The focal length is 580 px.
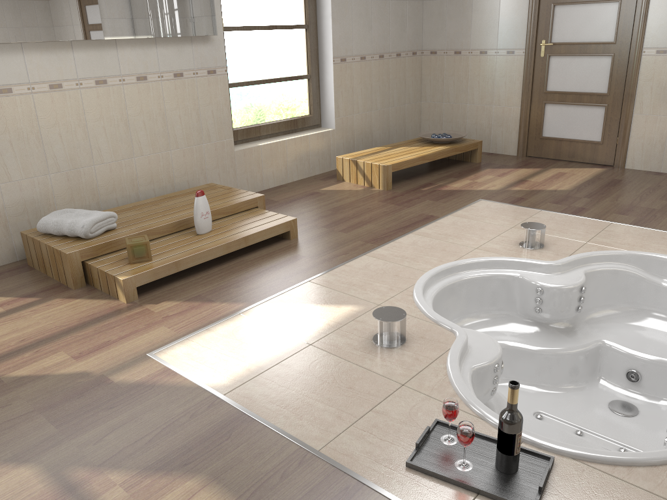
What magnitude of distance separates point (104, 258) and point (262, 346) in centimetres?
127

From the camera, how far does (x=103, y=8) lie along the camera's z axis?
12.0 ft

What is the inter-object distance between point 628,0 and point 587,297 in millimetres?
3111

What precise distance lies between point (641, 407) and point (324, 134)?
11.8ft

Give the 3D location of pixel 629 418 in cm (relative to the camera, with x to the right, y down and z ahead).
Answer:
(154, 88, 301)

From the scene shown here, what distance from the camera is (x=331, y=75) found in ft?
18.1

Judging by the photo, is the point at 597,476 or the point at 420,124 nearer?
the point at 597,476

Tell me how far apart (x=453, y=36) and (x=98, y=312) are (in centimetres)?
484

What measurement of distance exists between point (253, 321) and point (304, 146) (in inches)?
115

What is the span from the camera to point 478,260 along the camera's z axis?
3.39m

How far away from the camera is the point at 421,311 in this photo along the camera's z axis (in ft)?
9.27

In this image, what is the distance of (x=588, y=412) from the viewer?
3.07m

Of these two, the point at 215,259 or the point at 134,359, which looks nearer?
the point at 134,359

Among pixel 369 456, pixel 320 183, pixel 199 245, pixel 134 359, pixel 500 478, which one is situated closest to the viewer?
pixel 500 478

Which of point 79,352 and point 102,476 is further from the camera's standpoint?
point 79,352

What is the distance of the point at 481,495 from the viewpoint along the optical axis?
171 centimetres

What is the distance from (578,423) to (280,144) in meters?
3.34

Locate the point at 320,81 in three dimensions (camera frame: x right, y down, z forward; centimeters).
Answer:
(-13, -165, 562)

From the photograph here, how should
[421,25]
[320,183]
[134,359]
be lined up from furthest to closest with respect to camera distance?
1. [421,25]
2. [320,183]
3. [134,359]

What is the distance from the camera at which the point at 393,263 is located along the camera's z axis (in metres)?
3.42

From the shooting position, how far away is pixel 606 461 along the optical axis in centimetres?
182

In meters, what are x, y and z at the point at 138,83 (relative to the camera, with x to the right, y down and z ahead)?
(-1.36, -1.16, 4.04)

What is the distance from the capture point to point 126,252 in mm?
3352
